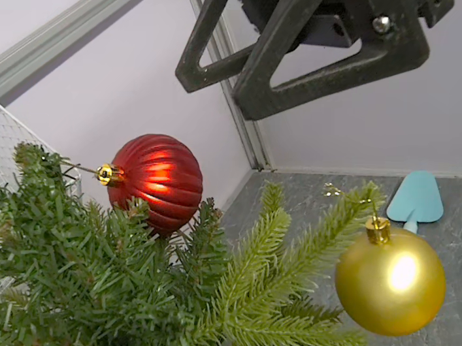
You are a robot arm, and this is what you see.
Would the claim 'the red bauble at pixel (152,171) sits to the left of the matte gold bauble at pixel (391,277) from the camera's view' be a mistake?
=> No
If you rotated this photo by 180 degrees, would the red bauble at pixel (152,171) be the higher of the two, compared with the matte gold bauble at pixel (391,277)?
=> No
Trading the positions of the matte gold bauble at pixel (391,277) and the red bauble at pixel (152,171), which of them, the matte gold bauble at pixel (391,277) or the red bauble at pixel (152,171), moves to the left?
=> The matte gold bauble
